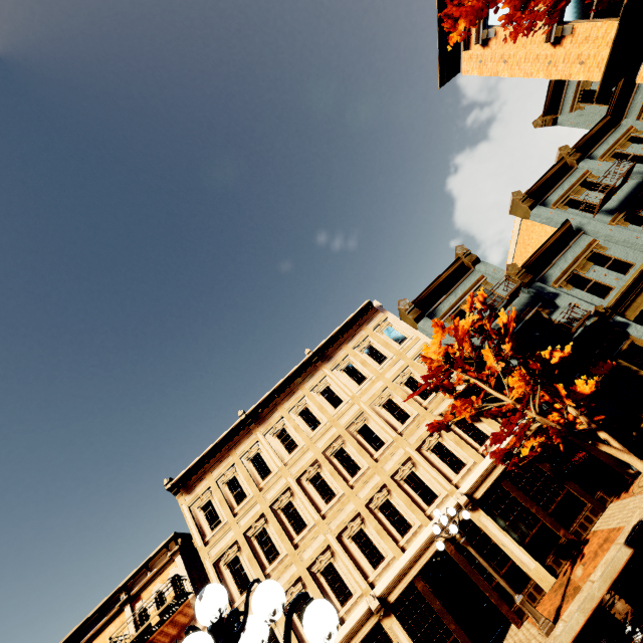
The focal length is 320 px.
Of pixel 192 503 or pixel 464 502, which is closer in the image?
pixel 464 502

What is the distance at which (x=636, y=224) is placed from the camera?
56.2 feet

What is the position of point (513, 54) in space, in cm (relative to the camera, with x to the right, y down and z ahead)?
(808, -1120, 1350)

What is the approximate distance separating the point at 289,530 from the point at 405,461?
6.03 metres

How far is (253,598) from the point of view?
7.67 ft

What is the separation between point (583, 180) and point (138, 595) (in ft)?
110

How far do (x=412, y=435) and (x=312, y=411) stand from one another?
524 centimetres

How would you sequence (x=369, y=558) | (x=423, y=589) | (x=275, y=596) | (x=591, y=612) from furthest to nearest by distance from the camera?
(x=369, y=558), (x=423, y=589), (x=591, y=612), (x=275, y=596)

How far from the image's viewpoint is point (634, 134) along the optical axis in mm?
20625

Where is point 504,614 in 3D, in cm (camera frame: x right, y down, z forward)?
(618, 986, 1083)

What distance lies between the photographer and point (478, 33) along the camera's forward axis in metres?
14.0

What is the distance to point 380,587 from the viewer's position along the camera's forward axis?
12.1 m

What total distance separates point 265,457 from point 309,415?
3082 millimetres

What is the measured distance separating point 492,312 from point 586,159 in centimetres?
1450

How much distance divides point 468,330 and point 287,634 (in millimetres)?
13923

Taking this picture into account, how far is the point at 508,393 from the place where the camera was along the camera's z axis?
39.9 ft

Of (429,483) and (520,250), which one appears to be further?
(520,250)

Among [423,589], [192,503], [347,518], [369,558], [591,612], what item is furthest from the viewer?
[192,503]

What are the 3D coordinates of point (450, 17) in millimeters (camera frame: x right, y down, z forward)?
(3721, -8759, 9266)

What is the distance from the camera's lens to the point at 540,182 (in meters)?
20.0

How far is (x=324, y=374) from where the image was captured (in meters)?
18.1

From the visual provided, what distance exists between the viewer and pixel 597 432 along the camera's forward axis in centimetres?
1120

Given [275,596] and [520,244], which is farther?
[520,244]
